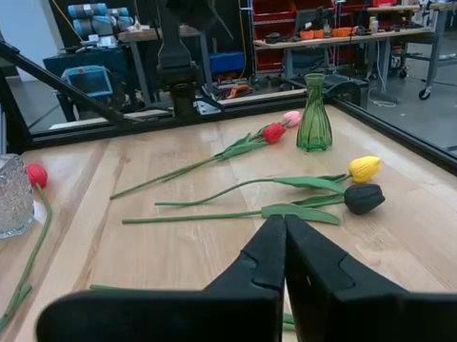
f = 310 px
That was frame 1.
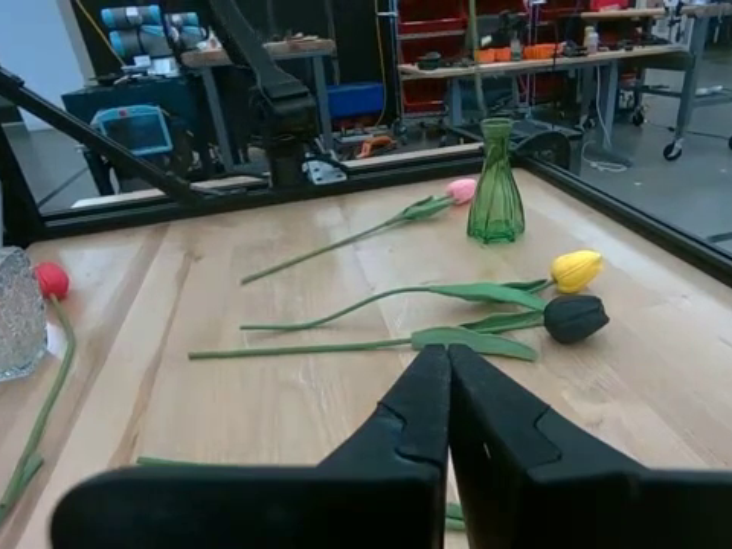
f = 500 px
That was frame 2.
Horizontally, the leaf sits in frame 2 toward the right.
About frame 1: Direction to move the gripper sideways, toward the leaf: right.
